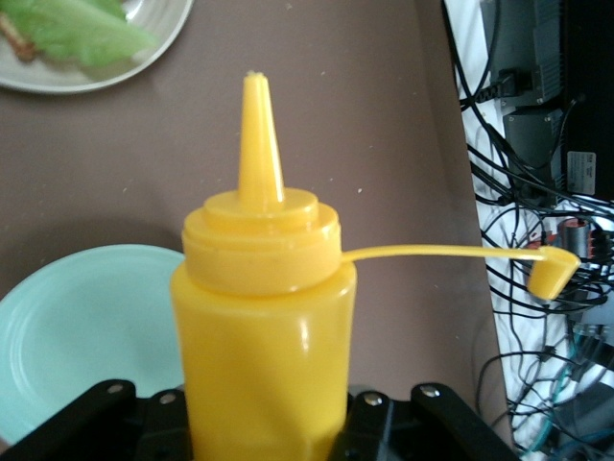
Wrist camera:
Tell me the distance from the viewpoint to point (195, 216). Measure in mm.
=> 79 millimetres.
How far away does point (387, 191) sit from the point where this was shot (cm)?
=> 40.2 centimetres.
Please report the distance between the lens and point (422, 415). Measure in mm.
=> 97 millimetres.
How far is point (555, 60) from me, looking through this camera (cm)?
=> 39.0 centimetres.
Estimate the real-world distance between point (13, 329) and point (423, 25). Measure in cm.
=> 44.5 centimetres.
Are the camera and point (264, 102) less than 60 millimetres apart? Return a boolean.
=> False
